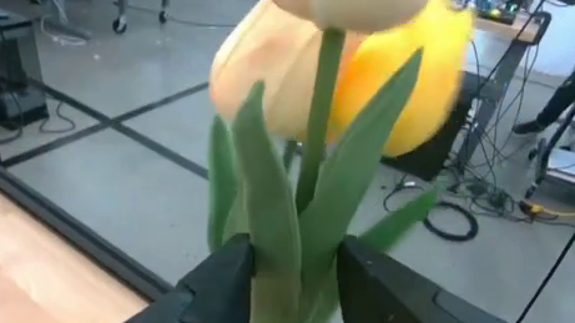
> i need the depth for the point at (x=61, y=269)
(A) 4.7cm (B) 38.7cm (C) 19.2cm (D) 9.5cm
B
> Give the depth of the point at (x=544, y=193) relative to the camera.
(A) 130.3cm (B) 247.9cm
B
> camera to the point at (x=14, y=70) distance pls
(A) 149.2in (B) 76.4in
B
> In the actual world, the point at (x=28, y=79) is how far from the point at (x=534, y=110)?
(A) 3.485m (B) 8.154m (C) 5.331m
A
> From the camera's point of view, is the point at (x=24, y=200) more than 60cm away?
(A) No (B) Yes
A
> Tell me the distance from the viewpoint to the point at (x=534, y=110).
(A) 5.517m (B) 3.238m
B
